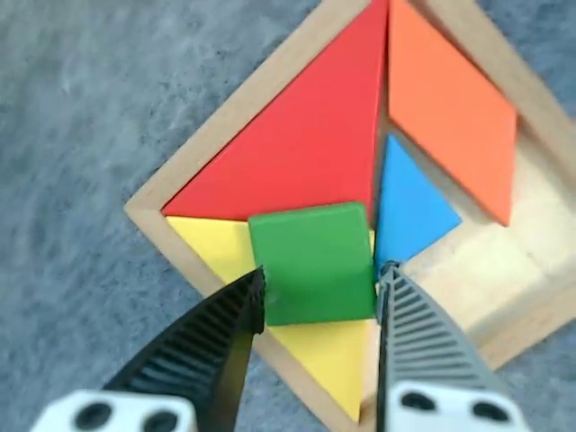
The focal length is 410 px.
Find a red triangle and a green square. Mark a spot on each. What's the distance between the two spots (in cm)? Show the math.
Red triangle: at (304, 153), depth ≈ 12.1 cm
Green square: at (312, 251), depth ≈ 11.9 cm
Difference across the image ≈ 2.9 cm
Depth difference = 12.1 - 11.9 = 0.2 cm
Total distance = sqrt(difference across the image^2 + depth difference^2) = sqrt(2.9^2 + 0.2^2) = 2.9 cm
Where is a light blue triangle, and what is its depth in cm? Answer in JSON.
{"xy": [417, 216], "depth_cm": 12.1}
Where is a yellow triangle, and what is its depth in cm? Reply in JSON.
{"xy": [328, 348], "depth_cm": 13.4}
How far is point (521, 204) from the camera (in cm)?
12.3
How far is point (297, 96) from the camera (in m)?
0.12
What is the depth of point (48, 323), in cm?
15.8
